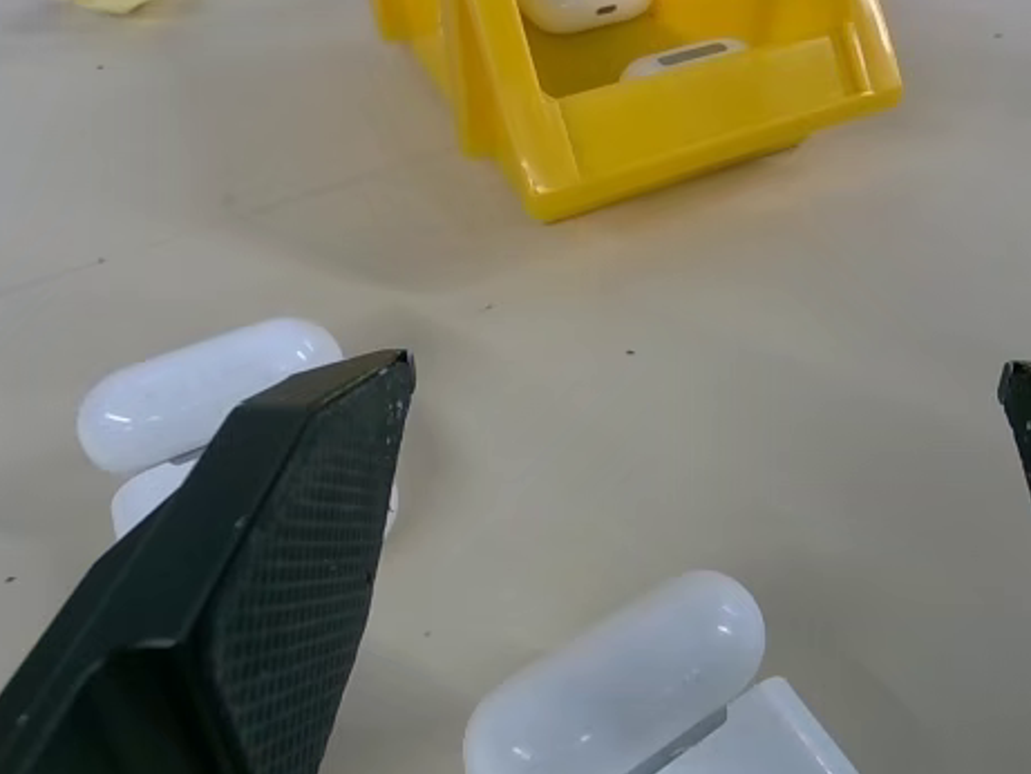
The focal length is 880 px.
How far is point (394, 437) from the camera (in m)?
0.097
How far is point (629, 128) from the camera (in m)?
0.232
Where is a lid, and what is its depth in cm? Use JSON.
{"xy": [593, 708], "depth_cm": 13.3}
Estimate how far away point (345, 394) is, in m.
0.081
